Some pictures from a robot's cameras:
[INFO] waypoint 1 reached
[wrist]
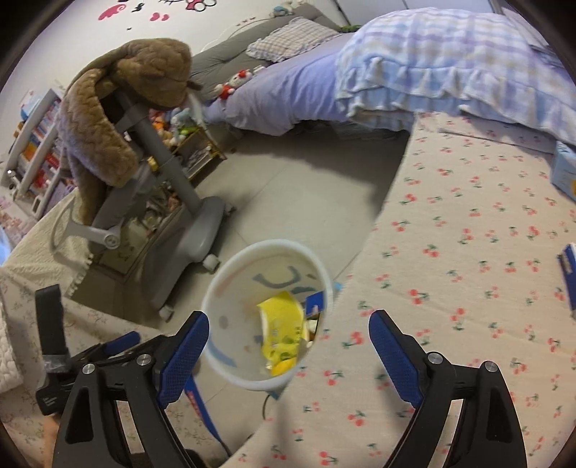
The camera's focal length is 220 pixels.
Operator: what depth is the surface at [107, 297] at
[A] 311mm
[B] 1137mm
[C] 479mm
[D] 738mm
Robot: B
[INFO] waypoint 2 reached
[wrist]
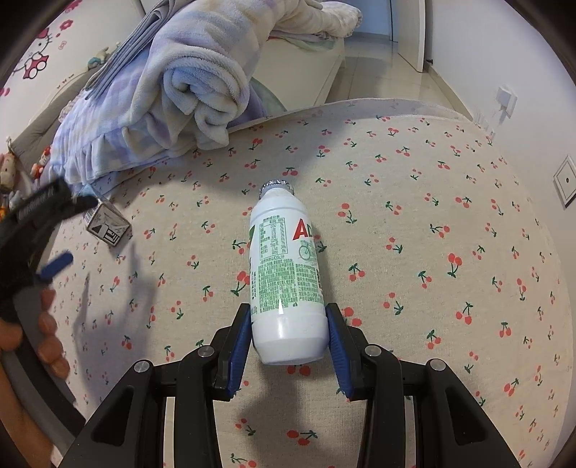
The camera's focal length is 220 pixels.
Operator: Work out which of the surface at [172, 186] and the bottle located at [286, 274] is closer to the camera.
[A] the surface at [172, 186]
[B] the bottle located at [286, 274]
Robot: B
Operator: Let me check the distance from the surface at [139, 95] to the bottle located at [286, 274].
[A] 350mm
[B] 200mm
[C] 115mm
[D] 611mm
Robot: B
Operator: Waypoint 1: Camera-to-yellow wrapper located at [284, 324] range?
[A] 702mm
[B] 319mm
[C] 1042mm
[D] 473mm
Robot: B
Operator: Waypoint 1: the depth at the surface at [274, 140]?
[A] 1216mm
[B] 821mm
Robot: A
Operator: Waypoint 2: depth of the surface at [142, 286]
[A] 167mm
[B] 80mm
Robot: A
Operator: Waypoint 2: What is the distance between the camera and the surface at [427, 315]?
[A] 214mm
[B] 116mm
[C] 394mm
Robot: B
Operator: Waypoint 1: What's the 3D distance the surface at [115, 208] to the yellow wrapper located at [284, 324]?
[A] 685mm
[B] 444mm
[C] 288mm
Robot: A
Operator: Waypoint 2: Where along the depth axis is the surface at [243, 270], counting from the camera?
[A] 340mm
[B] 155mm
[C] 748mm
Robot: B
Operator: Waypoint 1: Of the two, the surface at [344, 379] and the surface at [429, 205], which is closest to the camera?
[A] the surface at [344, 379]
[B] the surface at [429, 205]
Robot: A
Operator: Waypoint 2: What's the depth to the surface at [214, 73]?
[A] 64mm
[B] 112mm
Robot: B
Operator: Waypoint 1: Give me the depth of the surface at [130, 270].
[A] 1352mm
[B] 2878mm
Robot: A
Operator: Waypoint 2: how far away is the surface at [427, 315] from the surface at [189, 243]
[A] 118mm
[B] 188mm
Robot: B
